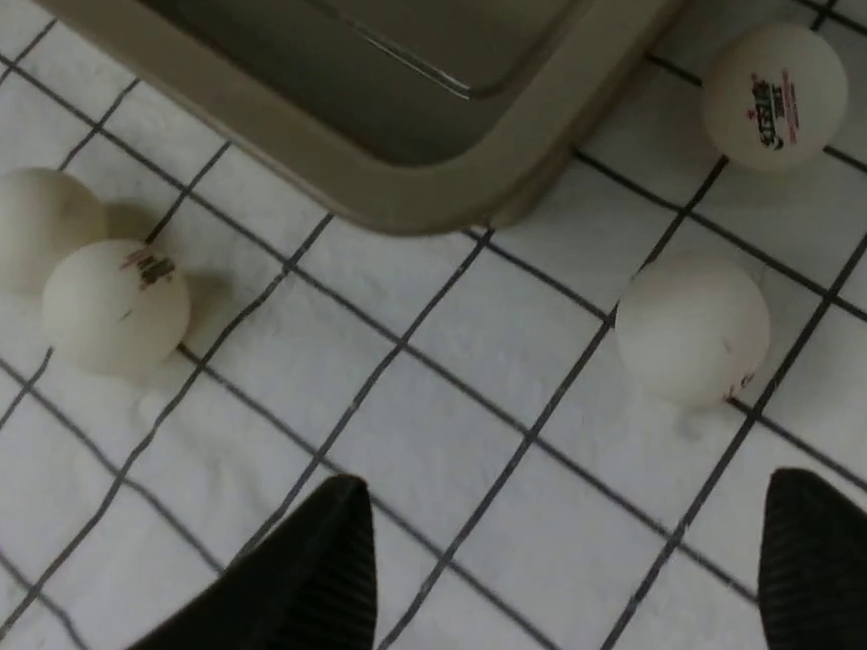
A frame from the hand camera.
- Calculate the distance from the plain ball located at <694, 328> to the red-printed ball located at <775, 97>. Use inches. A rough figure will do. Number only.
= 3
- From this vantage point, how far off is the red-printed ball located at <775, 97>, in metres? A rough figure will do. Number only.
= 0.25
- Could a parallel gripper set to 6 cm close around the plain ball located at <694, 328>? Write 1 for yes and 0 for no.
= 1
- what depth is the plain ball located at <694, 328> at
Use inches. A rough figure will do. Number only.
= 10
